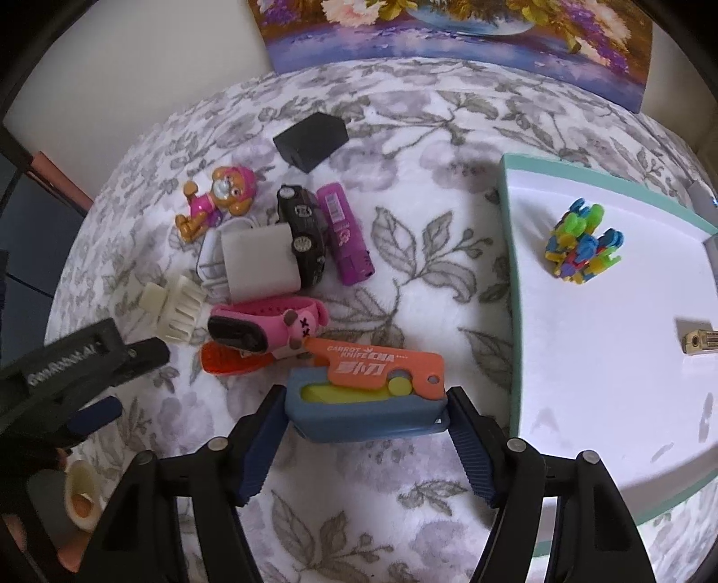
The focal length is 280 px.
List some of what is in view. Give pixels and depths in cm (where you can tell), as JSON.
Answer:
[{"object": "teal tray", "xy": [512, 314]}, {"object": "blanket", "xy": [404, 117], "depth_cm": 20.5}, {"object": "carrot knife toy", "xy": [368, 399], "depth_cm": 10.4}]

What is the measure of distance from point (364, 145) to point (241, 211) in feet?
0.382

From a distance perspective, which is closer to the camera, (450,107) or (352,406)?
(352,406)

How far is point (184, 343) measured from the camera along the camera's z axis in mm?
182

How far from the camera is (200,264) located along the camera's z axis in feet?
0.527

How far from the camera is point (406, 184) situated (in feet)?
0.593

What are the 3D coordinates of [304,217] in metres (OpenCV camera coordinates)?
(-0.035, -0.058, 0.155)

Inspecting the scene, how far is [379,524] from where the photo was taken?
4.80 inches

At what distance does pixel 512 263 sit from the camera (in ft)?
0.417

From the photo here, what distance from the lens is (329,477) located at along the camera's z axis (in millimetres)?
136

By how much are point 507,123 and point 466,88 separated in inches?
3.04

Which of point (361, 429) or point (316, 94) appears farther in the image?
point (316, 94)

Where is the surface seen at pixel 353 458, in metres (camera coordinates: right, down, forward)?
(-0.006, 0.078, 0.137)

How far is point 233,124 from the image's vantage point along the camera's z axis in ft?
0.897

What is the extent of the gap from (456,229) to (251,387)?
0.538ft

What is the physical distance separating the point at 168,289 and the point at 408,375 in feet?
0.618

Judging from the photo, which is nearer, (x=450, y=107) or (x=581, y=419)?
(x=581, y=419)

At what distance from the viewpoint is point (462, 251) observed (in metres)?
0.158
